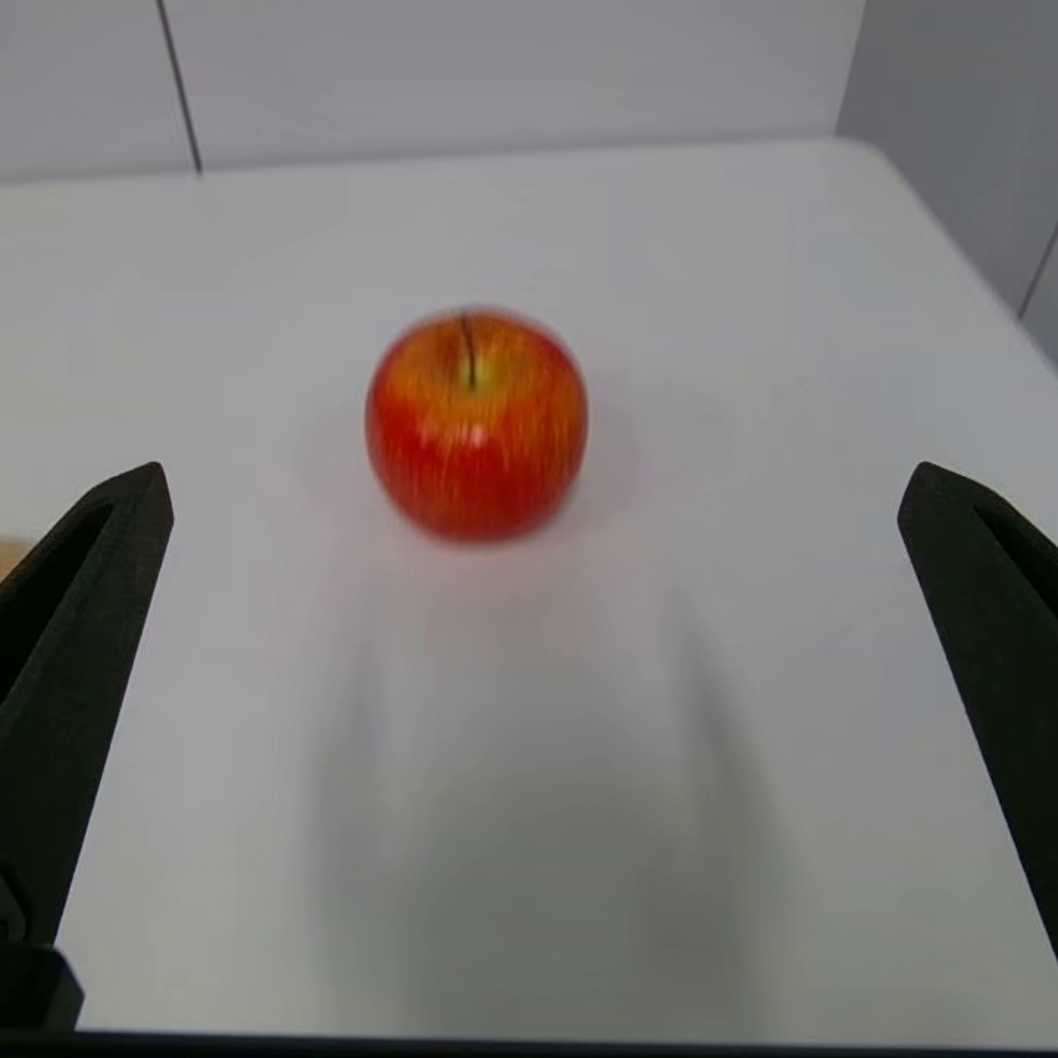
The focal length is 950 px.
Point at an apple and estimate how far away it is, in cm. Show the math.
Position in the image: (478, 422)
Endpoints: (476, 309), (476, 542)
Apparent size = 542 - 309 = 233 px
Physical size ≈ 8.2 cm
Distance from the camera = focal length × physical size / apparent size = 950 × 8.2 / 233 = 33.4 cm
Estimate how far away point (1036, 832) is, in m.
0.094
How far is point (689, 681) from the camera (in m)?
0.307
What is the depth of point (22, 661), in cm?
9.6
